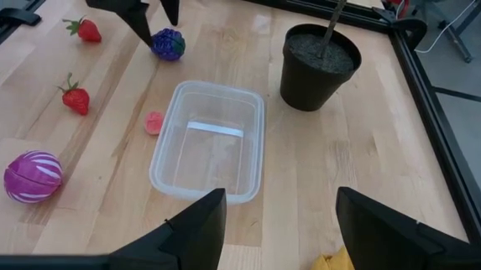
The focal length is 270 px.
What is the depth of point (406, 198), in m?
0.401
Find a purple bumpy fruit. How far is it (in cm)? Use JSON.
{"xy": [168, 41], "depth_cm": 43.1}
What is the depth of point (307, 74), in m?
0.385
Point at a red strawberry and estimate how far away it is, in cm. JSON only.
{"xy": [75, 97], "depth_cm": 35.3}
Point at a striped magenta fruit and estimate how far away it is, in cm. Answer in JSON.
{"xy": [33, 173], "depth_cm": 27.0}
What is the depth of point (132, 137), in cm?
36.5
